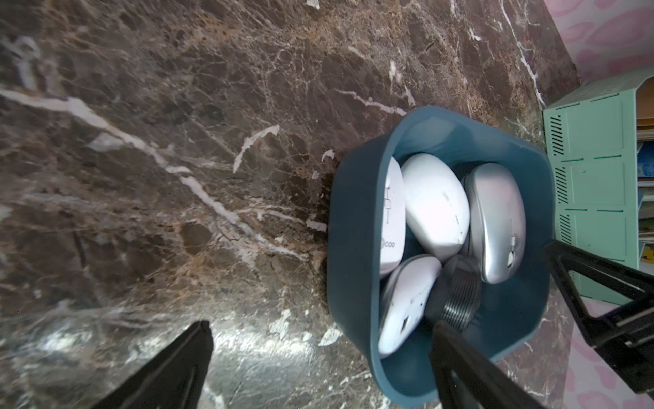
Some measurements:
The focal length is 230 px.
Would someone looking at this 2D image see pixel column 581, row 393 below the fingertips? Yes.
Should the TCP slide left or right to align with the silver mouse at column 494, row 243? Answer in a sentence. In this image, the silver mouse at column 494, row 243 sits on the gripper's right.
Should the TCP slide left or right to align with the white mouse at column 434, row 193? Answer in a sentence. In this image, the white mouse at column 434, row 193 sits on the gripper's right.
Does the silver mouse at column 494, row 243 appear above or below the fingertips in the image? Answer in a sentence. In the image, the silver mouse at column 494, row 243 is above the fingertips.
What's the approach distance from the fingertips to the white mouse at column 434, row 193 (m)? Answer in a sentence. Depth-wise, along the approach, the white mouse at column 434, row 193 lies in front of the fingers by 0.109m.
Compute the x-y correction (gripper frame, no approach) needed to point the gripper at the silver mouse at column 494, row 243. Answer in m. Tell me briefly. Move the gripper 0.164m to the right and 0.040m down.
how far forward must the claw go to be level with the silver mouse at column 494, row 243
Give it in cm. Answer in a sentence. The remaining forward travel before the fingers are even with the silver mouse at column 494, row 243 is 11.3cm.
